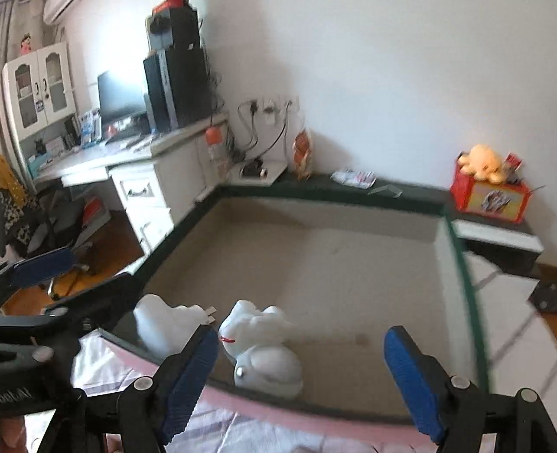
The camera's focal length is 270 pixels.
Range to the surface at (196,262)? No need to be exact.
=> approx. 288 mm
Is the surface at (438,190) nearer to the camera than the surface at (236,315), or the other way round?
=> the surface at (236,315)
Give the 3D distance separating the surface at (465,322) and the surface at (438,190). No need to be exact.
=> approx. 1080 mm
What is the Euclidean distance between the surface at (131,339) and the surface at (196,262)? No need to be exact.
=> approx. 124 mm
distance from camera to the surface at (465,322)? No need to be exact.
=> approx. 149 mm
